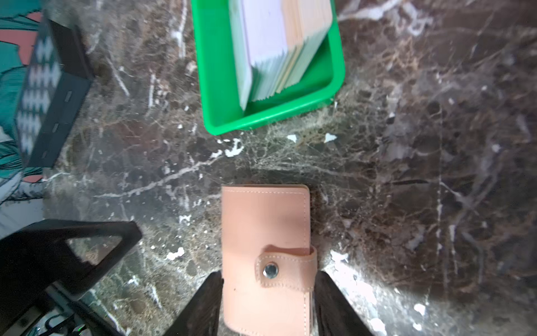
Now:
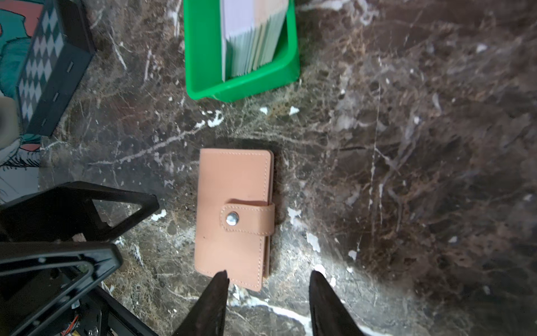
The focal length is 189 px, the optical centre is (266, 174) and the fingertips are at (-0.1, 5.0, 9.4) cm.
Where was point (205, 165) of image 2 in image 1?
[230, 206]
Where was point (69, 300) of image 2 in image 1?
out of view
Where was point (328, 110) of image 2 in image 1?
[374, 137]
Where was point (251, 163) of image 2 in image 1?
[286, 203]
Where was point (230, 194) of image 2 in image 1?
[263, 240]
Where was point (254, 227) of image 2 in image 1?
[297, 281]
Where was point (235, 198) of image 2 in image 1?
[270, 245]
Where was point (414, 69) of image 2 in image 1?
[488, 85]
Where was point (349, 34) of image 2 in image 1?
[395, 47]
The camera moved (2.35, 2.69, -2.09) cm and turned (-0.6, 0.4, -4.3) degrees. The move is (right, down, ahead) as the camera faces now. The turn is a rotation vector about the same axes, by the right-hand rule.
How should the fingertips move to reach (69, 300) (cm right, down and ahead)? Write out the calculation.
Match in image 1: out of view, so can't triangulate
Depth ≈ 10.7 cm
Right of the camera ≈ -11.3 cm
Down from the camera ≈ 6.7 cm
From the fingertips = (right, down, depth) - fingertips = (-11.3, 6.7, 10.7) - (-0.1, 5.0, 9.4) = (-11.2, 1.7, 1.3) cm
Is that point where the fingertips would close? no
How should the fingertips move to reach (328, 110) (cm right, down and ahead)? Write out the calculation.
Match in image 1: (374, 137)
Lens distortion: small
With the camera's turn undone = (374, 137) rotated by (0.6, -0.4, 4.3) degrees = (375, 143)
Disparity in x = 375 - 328 = 47 px
Pixels from centre = 375 - 266 = 109 px
Depth = (focal length × move right - pixels from centre × move ahead) / disparity = (189 × 2.35 - 109 × (-2.09)) / 47 = (444.15 - (-227.81)) / 47 = 671.96 / 47 = 14.3 cm
Right of the camera ≈ 4.7 cm
Down from the camera ≈ -4.5 cm
From the fingertips = (right, down, depth) - fingertips = (4.7, -4.5, 14.3) - (-0.1, 5.0, 9.4) = (4.8, -9.5, 4.9) cm
Is that point where the fingertips would close? no
